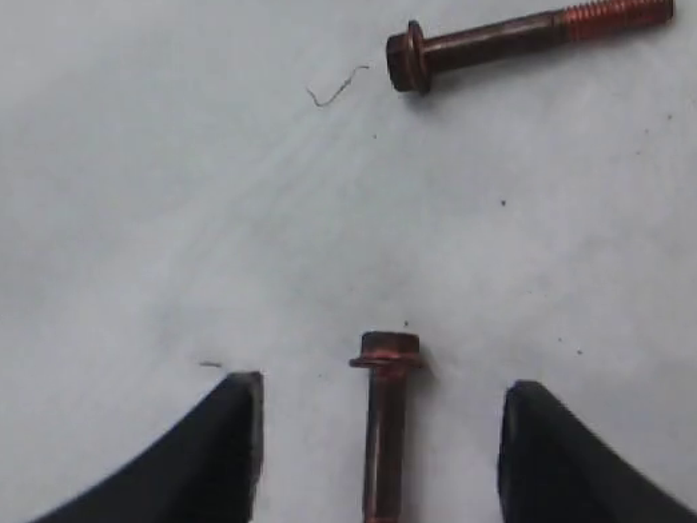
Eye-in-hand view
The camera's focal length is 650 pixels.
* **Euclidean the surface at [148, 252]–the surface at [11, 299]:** 6 cm
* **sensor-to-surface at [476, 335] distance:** 16 cm
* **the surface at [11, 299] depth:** 23 cm
